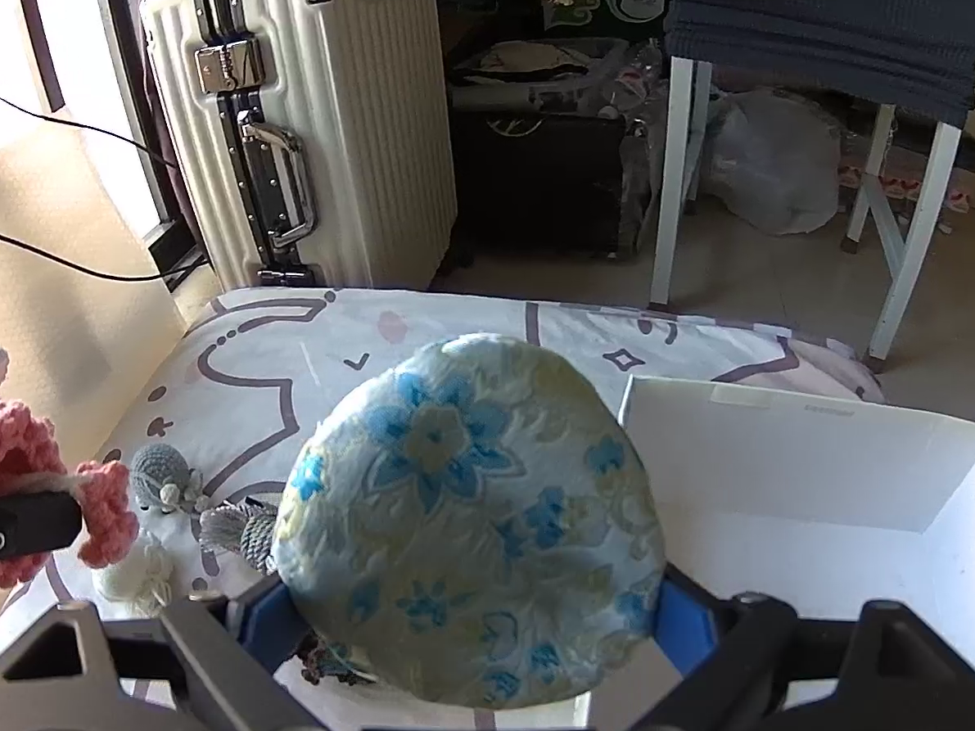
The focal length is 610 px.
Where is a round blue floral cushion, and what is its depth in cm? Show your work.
Location: (468, 534)
Edge pixels: (317, 630), (631, 445)
Span in pixels = √((631 - 317)² + (630 - 445)²) = 364 px
Physical span ≈ 7.2 cm
Depth = focal length · physical span / span in pixels = 610 · 7.2 / 364 = 12.1 cm
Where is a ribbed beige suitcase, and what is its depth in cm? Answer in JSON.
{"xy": [300, 65], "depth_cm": 48.0}
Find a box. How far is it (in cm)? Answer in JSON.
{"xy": [823, 504], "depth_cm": 37.6}
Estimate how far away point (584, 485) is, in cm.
11.2
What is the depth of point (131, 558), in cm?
35.3
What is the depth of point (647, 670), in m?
0.329
